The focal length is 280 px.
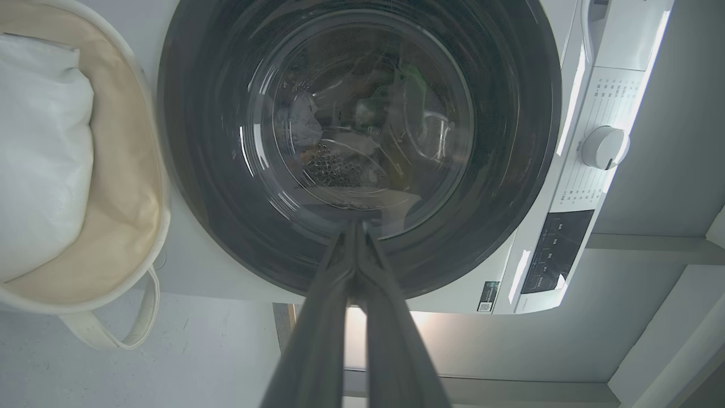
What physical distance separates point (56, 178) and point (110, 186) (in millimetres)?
46

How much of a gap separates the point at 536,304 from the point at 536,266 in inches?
3.19

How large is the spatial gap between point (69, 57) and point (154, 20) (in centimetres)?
8.3

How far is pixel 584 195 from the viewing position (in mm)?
328

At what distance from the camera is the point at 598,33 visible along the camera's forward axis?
24.7cm

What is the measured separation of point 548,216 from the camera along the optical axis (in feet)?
1.14

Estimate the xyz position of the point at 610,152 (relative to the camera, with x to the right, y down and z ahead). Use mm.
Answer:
(272, -48, 293)

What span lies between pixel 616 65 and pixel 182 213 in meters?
0.49

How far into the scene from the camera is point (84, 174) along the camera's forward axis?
28.5 cm

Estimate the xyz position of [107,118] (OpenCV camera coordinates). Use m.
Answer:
(-0.271, -0.082, 0.286)

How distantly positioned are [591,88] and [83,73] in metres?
0.50

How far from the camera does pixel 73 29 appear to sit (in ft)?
0.77

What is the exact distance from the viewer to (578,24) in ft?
0.81

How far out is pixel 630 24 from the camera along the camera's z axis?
238mm

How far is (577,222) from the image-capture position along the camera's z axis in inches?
13.67

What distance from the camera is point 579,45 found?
0.837ft

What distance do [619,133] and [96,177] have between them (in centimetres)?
56.8

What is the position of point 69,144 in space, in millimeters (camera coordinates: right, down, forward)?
(-295, -52, 268)
